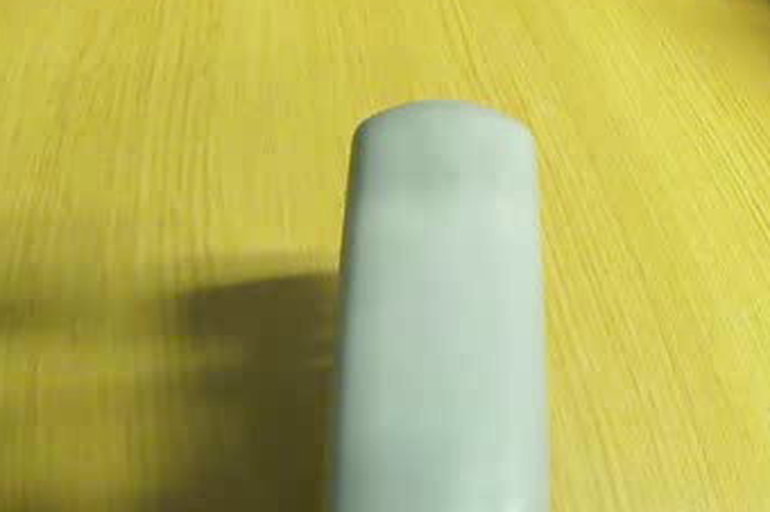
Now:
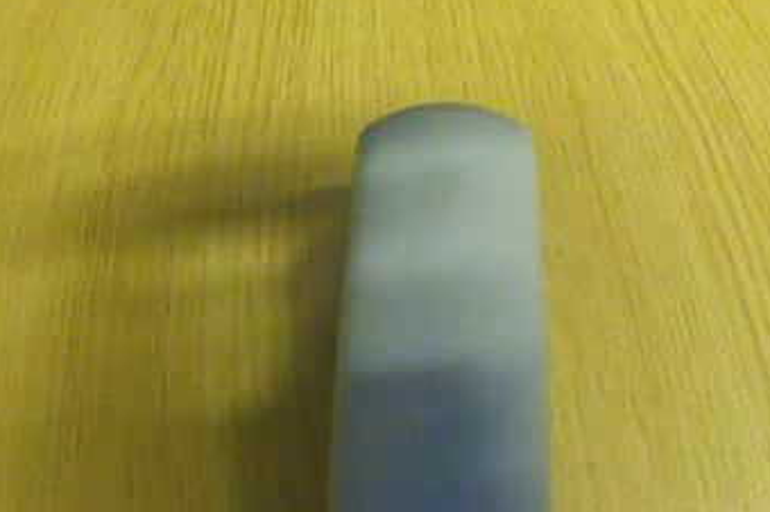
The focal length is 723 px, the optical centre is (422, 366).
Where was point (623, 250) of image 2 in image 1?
hidden
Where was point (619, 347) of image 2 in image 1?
hidden
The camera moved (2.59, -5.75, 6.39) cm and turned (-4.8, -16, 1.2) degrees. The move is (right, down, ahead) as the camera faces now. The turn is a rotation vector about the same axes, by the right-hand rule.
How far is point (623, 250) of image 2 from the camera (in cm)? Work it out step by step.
Match in image 1: hidden, so can't triangulate
Depth by eye ≈ 18.1 cm
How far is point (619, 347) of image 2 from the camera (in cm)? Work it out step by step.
Match in image 1: hidden, so can't triangulate
Depth by eye ≈ 17.0 cm
